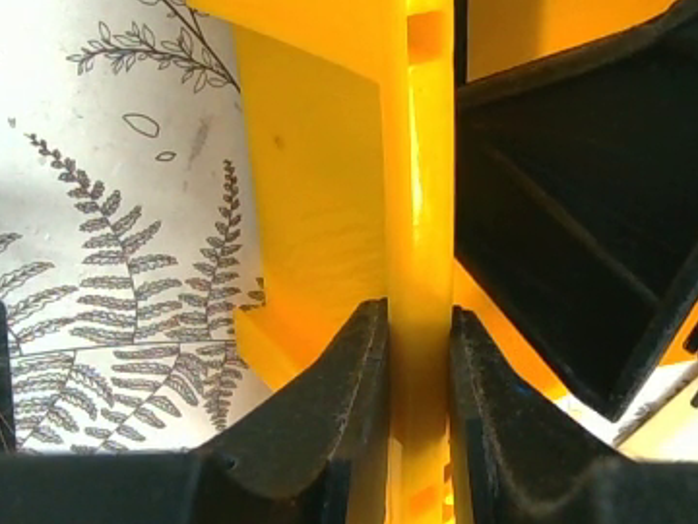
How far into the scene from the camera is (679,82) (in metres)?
0.11

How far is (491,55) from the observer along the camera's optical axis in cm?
20.6

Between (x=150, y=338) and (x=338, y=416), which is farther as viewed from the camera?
(x=150, y=338)

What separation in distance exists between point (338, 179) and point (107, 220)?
0.06m

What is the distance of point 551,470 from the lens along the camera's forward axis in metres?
0.07

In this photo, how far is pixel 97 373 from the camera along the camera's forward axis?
18.8 centimetres

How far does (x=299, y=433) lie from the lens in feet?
0.28

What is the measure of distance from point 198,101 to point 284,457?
0.371 ft

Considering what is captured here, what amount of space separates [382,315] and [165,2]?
81 millimetres

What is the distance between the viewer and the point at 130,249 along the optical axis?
0.18m

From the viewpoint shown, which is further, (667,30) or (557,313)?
(557,313)

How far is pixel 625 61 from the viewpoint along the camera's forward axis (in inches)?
4.49

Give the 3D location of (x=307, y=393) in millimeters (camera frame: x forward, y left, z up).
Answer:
(100, 5, -17)

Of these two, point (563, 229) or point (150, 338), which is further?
point (150, 338)

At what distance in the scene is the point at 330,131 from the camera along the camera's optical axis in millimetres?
144

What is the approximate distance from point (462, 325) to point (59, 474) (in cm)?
9.9

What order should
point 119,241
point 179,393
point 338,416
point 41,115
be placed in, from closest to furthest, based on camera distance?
1. point 338,416
2. point 41,115
3. point 119,241
4. point 179,393

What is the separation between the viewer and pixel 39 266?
16.9cm

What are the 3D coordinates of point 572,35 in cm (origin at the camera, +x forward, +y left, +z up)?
(21.0, -6.4, 6.5)

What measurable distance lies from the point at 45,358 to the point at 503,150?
11.2 centimetres

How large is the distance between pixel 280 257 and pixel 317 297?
0.02 m

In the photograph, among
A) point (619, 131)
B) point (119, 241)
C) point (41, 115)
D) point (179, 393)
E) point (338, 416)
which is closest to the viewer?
point (338, 416)

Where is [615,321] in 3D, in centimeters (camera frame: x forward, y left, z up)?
(12.8, -4.6, -1.0)
